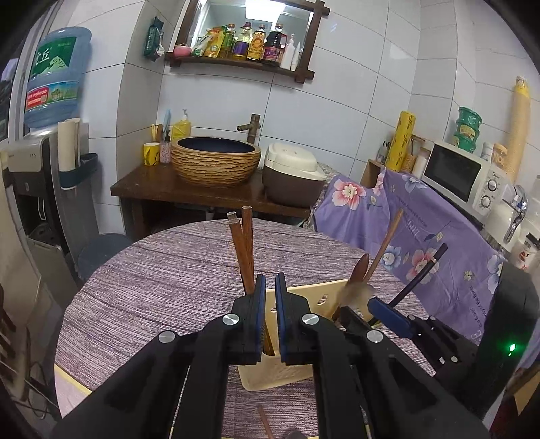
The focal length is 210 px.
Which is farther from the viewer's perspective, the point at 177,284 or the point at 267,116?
the point at 267,116

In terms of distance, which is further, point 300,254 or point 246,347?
point 300,254

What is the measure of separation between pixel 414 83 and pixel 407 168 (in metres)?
0.66

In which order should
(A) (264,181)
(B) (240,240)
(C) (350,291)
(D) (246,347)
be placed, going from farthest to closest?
(A) (264,181) > (C) (350,291) > (B) (240,240) > (D) (246,347)

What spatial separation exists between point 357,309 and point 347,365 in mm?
196

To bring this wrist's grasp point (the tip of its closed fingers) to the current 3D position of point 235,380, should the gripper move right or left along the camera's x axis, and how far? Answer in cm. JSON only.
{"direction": "left", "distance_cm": 5.0}

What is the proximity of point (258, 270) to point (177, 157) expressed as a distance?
53.0cm

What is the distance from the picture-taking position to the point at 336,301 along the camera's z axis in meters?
0.24

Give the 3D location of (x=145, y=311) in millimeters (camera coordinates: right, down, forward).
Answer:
(-212, 143, 284)

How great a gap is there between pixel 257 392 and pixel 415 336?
0.22 m

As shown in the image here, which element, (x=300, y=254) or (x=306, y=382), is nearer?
(x=306, y=382)

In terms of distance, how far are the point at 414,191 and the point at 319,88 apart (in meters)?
0.73

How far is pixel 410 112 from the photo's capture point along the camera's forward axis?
97.8 centimetres

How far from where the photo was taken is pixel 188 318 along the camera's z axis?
0.983 feet

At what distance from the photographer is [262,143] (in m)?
1.07

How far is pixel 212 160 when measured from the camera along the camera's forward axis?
66.8 cm

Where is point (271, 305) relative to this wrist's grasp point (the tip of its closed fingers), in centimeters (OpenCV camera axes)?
(0.1, 4.4, 6.6)

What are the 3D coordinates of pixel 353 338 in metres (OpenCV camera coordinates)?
(0.031, 0.042, 0.065)

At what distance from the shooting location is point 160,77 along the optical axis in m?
0.76

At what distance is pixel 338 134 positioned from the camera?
108.5cm

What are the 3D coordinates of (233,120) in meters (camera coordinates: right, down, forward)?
(-0.200, -0.562, 0.981)

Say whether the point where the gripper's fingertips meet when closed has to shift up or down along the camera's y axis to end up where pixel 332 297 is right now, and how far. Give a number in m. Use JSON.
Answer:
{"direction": "down", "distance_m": 0.052}

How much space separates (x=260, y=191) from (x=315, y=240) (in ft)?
1.12

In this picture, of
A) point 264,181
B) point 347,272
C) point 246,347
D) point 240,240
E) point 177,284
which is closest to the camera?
point 246,347

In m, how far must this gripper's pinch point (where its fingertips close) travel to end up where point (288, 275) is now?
0.33

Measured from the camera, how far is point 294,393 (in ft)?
0.74

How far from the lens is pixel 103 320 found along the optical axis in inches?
9.25
